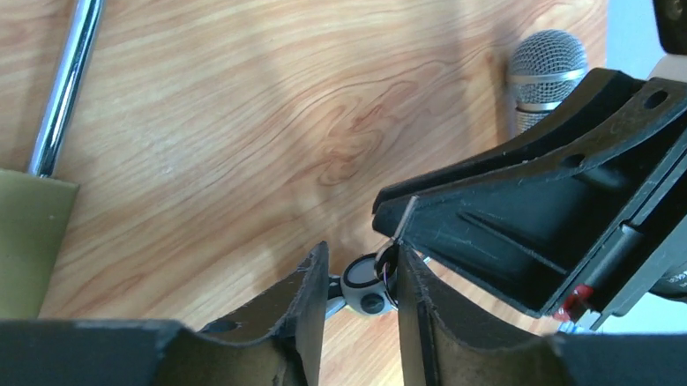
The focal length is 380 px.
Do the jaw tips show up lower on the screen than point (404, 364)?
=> No.
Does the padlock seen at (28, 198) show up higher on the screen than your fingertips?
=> Yes.
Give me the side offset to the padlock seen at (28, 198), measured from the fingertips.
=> 3.2 in left.
